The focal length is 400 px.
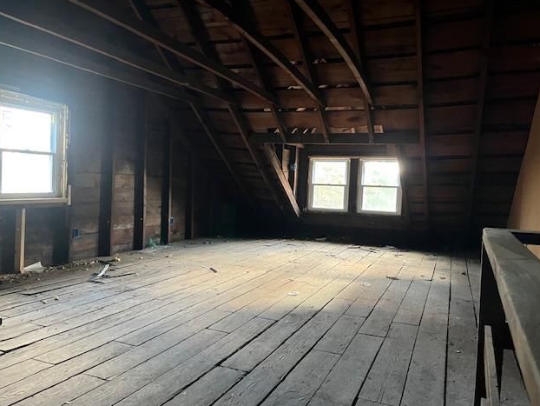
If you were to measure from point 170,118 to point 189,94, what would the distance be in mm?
730

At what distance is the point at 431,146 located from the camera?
4701mm

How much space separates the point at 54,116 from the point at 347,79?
307cm

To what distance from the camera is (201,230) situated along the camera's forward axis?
674cm

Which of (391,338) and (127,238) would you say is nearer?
(391,338)

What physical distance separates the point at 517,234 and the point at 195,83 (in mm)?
3663

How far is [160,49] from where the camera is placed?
443 centimetres

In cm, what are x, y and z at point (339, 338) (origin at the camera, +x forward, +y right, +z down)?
(244, 42, 82)

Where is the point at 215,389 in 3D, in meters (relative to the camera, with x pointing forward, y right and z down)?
(1.80, -0.24, 0.83)

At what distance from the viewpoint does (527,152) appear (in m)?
4.25

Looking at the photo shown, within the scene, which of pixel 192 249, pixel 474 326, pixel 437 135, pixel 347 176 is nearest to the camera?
pixel 474 326

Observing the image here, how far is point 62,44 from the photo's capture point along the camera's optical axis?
13.2ft

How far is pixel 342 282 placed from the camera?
3889mm

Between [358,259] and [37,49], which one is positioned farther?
[358,259]

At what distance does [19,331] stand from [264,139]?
3.65 m

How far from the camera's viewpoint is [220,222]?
7087mm

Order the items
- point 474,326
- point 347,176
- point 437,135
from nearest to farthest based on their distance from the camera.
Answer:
1. point 474,326
2. point 437,135
3. point 347,176

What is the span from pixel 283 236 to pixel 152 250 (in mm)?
2690

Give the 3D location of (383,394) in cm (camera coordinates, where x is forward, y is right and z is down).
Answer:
(179, 50, 85)

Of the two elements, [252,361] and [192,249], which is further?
[192,249]

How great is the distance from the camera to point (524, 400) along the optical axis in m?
1.70

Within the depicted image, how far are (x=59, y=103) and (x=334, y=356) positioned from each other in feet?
12.1

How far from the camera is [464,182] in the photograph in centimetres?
510
